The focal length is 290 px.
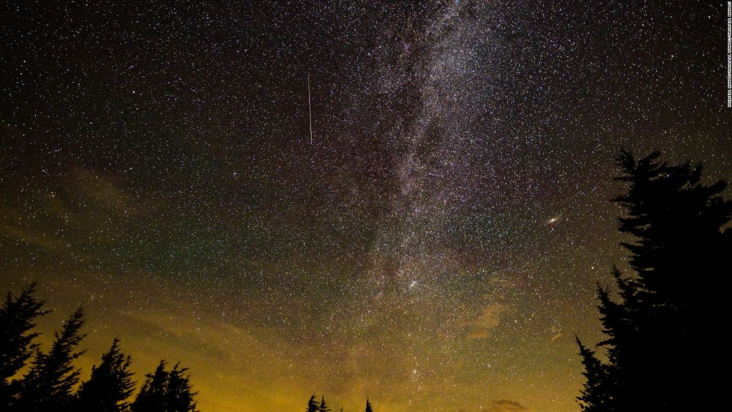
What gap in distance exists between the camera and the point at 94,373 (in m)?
21.2

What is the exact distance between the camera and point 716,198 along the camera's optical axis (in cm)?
782

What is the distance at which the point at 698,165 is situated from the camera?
8.06m

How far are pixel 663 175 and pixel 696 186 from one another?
2.45ft

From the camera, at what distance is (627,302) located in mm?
10820

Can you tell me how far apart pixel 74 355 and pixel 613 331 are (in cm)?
3030

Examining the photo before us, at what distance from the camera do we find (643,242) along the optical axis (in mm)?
8344

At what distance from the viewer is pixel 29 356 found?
568 inches

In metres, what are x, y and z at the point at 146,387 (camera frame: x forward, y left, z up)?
(23.70, 17.70, -14.62)

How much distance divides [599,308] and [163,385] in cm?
3061

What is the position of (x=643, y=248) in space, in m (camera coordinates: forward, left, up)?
(8.31, -7.82, -1.19)

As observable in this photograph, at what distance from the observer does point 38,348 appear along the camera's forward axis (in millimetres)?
15367

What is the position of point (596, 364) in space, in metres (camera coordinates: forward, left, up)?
(13.52, -10.57, -7.26)

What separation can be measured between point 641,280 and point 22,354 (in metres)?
25.6

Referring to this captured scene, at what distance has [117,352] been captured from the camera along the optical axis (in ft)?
76.1

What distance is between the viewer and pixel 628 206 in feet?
29.1
